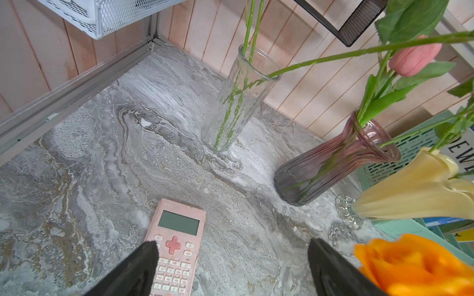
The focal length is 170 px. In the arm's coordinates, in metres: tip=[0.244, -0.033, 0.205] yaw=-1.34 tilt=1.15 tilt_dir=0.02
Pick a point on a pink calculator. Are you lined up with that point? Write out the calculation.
Pink calculator: at (176, 240)
Spot straight below the gripper: (176, 266)
Gap right in the picture ≈ -0.004 m
Gap up in the picture ≈ 0.030 m
Picture right, in the arm's axes = (cos(yaw), sin(yaw)) = (cos(-1.34), sin(-1.34)) = (0.229, -0.973)
Picture up, in the arm's axes = (-sin(yaw), cos(yaw)) = (0.973, 0.229)
Move = gap right × picture right + gap up × picture up = -0.004 × (0.229, -0.973) + 0.030 × (0.973, 0.229) = (0.028, 0.011) m
Goal = tip + move = (0.244, -0.033) + (0.028, 0.011) = (0.272, -0.022) m
Distance to move = √(0.028² + 0.011²) = 0.030 m
Lined up (within 0.02 m)? 0.030 ≥ 0.02, so no
